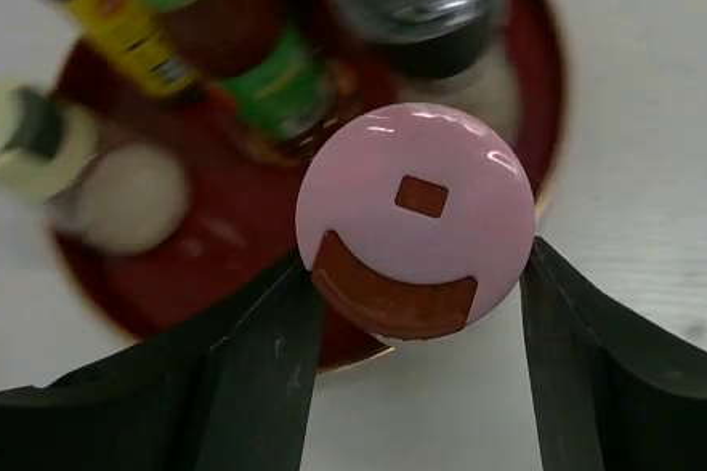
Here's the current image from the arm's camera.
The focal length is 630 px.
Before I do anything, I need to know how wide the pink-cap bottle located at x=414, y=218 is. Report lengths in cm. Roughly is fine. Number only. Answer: 5
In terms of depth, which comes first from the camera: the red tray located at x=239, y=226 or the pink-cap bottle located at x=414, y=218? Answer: pink-cap bottle
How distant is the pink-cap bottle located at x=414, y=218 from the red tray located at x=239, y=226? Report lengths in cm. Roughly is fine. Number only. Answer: 24
